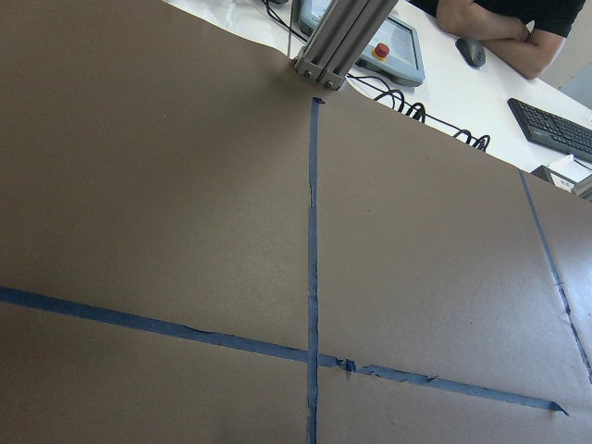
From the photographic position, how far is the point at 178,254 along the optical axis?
0.36 meters

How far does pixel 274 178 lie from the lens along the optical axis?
45.4 cm

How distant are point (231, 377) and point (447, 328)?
0.25 m

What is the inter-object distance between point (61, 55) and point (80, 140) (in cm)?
10.3

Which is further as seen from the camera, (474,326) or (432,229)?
(432,229)

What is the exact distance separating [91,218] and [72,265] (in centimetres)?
4.2

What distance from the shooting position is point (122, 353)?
30.0 centimetres

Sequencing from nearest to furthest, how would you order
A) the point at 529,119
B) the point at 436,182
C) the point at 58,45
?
the point at 58,45, the point at 436,182, the point at 529,119

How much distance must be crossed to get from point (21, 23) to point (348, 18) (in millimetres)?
339

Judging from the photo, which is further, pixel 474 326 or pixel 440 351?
pixel 474 326

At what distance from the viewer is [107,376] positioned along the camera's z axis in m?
0.29

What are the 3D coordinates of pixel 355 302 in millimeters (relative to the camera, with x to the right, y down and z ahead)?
(58, 76, 419)

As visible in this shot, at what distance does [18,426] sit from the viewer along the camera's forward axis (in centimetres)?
25.2

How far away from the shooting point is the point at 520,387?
0.46 metres

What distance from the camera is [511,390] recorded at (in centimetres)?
45.4

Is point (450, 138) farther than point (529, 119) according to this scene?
No

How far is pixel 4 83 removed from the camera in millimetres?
364

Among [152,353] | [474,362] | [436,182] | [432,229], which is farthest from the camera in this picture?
[436,182]

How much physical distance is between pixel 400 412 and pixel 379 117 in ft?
1.30

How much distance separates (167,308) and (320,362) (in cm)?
13.6

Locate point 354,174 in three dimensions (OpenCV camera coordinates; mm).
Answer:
(70, -61, 520)

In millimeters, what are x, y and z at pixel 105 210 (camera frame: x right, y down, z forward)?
(-154, -11, 348)

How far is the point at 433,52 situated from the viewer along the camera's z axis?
3.546 feet
